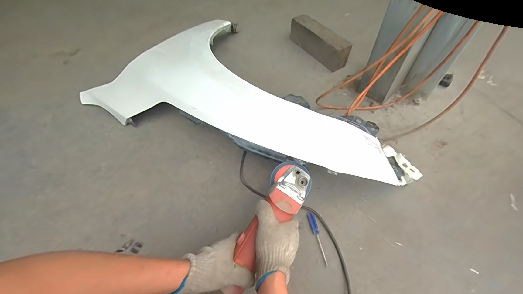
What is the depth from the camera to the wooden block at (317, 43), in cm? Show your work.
Edge pixels: (291, 22), (347, 61)
Actual size across the line of sight ~ 28.1 cm
Size in pixels = sqrt((347 - 291)**2 + (61 - 22)**2) = 68 px
Focal length ~ 220 px
Distance = focal length * actual size / size in pixels = 220 * 28.1 / 68 = 90.9 cm
